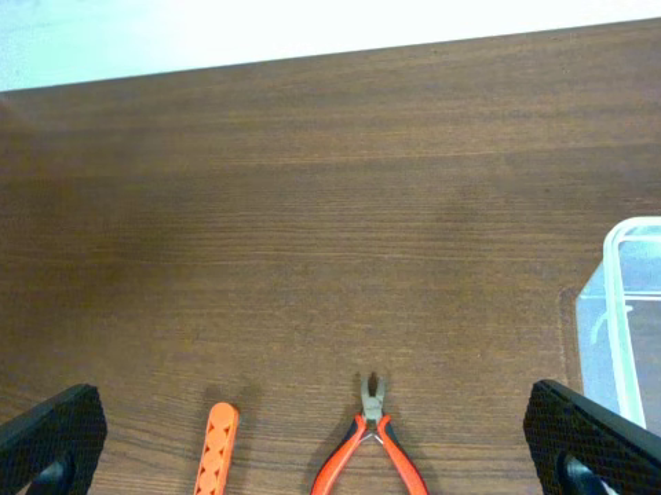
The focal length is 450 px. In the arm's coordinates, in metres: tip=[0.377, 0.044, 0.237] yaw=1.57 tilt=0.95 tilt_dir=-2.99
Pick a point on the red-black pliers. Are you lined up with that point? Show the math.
Red-black pliers: pixel (369, 418)
Spot straight below the gripper: (390, 456)
Gap right in the picture ≈ -0.013 m
Gap up in the picture ≈ 0.024 m
Picture right, in the arm's axes = (cos(yaw), sin(yaw)) = (cos(1.57), sin(1.57)) = (0.001, 1.000)
Picture up, in the arm's axes = (-sin(yaw), cos(yaw)) = (-1.000, 0.001)
Move = gap right * picture right + gap up * picture up = -0.013 * (0.001, 1.000) + 0.024 * (-1.000, 0.001) = (-0.024, -0.013) m
Target = tip + move = (0.377, 0.044) + (-0.024, -0.013) = (0.353, 0.031) m
Length of the move = sqrt((-0.024)^2 + (-0.013)^2) = 0.027 m
Lined up (within 0.02 m)? 0.027 >= 0.02, so no
